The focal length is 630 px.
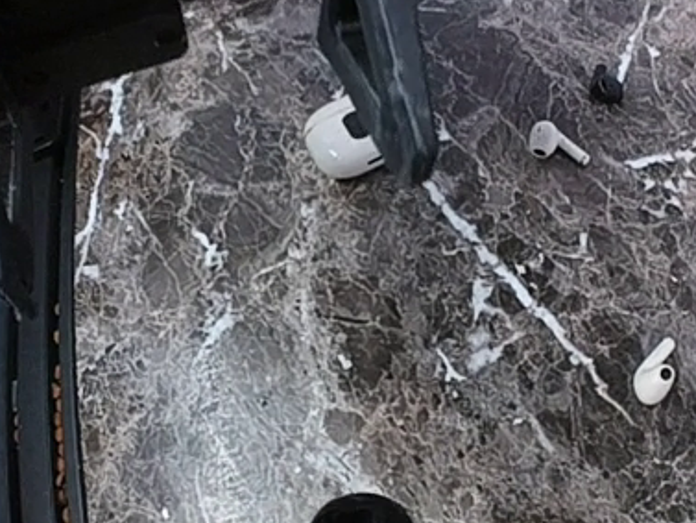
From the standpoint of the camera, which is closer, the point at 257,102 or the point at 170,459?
the point at 170,459

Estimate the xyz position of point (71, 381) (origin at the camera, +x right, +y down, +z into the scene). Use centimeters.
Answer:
(-14.3, 6.1, 30.2)

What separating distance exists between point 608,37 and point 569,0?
42 millimetres

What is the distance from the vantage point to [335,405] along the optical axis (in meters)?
0.27

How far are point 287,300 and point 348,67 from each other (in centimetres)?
15.7

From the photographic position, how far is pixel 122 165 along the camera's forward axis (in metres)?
0.37

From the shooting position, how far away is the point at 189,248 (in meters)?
0.33

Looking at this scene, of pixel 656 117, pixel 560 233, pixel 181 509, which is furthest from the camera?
pixel 656 117

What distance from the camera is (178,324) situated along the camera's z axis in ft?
0.99

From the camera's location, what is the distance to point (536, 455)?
0.23 m

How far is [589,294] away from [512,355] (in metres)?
0.04

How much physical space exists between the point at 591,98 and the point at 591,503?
210 mm

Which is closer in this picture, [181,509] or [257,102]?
[181,509]

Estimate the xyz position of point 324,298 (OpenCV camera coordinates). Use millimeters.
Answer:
(-11, 17, 293)

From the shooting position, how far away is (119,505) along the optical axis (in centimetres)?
26.1

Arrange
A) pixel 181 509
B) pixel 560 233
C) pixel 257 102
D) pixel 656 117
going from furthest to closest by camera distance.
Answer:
pixel 257 102 > pixel 656 117 > pixel 560 233 > pixel 181 509

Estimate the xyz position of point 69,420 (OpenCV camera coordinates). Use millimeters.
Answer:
(-141, 79, 291)

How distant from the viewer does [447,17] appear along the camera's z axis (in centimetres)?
37.5

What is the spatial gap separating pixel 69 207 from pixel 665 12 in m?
0.39

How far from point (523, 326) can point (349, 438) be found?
0.289 ft

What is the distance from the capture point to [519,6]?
1.205 feet

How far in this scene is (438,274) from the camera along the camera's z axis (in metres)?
0.29

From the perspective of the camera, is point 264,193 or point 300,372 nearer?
point 300,372
